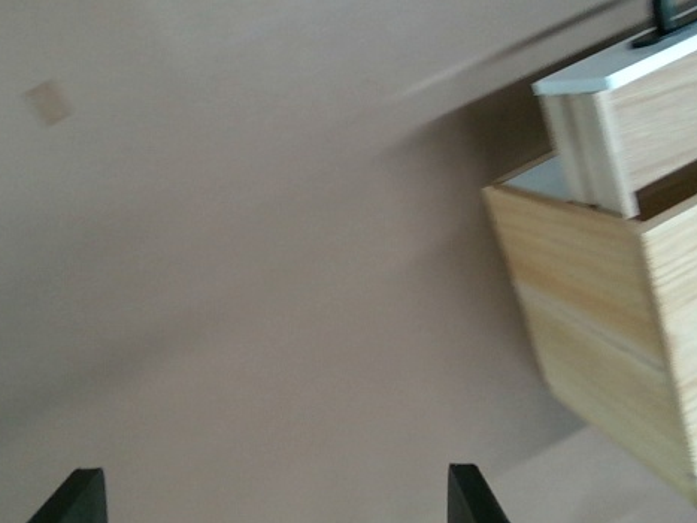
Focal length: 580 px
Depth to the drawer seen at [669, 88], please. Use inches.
approximately 16.1 in
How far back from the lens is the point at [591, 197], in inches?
approximately 17.1 in
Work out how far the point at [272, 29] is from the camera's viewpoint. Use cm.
approximately 46.8 cm
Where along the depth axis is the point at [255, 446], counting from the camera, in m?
approximately 0.567 m
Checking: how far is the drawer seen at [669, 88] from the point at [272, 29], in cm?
approximately 29.8 cm
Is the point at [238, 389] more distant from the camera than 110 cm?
no
